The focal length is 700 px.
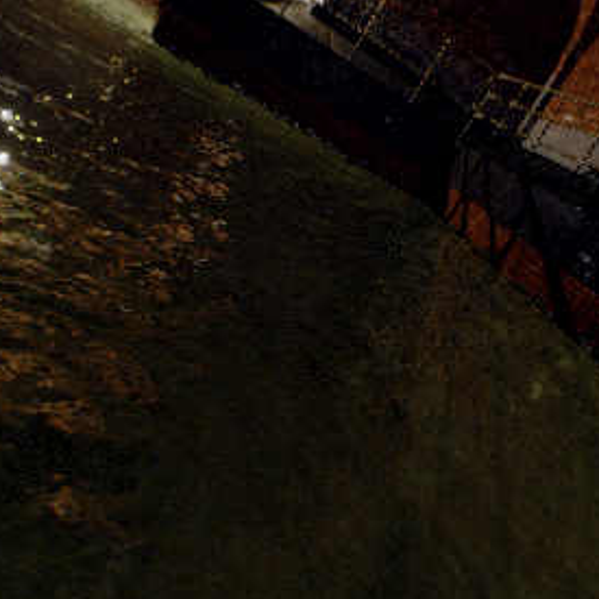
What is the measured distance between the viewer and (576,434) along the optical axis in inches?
265

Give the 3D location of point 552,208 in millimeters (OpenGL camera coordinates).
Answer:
(3238, 1167, -8478)

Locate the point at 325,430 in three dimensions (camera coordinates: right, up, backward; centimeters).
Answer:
(44, -192, -1043)

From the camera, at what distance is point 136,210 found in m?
11.4

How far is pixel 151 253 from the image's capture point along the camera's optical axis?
38.6 feet

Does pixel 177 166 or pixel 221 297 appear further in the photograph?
pixel 221 297

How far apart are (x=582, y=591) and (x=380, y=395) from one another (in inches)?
191

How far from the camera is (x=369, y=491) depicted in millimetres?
9166

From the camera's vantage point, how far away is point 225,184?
11459 millimetres

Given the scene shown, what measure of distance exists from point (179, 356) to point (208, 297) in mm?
1423

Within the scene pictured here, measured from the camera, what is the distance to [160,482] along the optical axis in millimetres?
8438

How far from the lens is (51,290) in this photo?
1048 cm

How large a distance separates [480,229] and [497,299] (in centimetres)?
149

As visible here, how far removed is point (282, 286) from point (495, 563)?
6499 mm

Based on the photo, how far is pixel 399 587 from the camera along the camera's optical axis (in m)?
7.70

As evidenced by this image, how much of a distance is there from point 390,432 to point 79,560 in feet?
14.3

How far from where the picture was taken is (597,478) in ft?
20.6

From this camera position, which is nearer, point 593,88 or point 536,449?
point 536,449

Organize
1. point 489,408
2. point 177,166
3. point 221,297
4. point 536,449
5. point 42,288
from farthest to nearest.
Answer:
1. point 221,297
2. point 177,166
3. point 42,288
4. point 489,408
5. point 536,449

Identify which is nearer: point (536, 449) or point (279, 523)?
point (536, 449)

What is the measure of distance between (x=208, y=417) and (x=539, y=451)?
15.5 ft

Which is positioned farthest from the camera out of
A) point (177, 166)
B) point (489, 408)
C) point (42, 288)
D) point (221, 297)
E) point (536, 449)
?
point (221, 297)

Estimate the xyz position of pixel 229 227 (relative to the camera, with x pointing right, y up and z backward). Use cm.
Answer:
(-108, 120, -1178)
